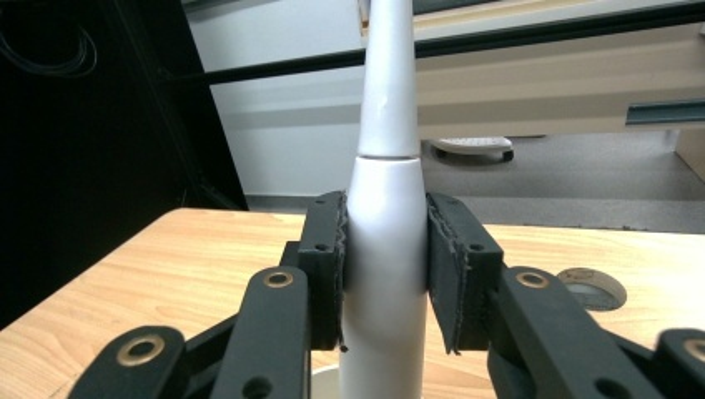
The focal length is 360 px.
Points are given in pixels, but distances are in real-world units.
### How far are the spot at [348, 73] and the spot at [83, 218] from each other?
~40.7 inches.

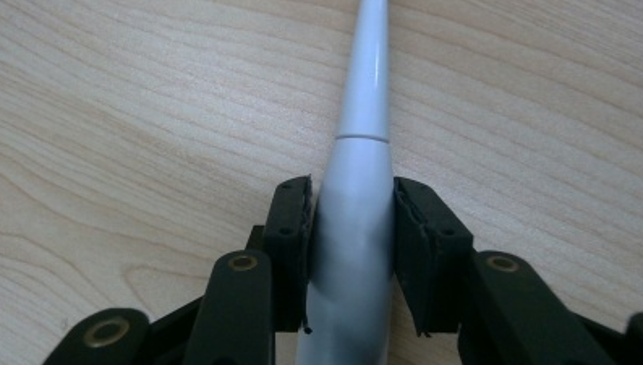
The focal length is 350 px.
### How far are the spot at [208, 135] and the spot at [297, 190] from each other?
~1.9 inches.

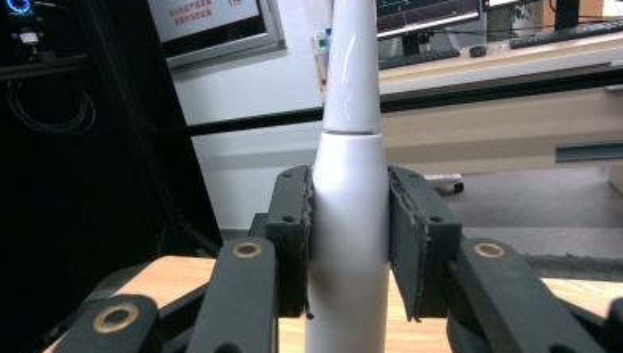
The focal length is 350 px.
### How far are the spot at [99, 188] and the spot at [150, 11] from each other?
~28.6 inches.

